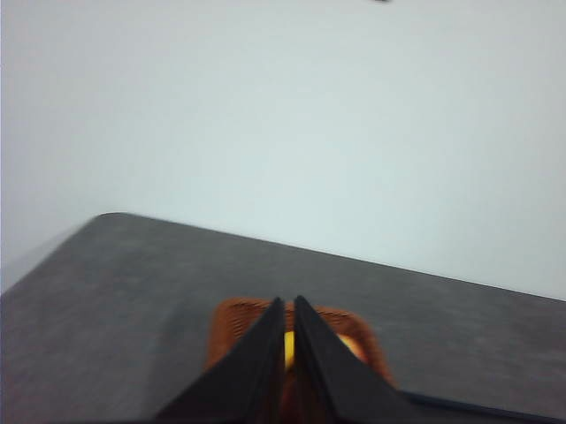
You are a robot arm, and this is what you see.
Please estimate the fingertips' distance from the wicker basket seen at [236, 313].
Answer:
38.9 centimeters
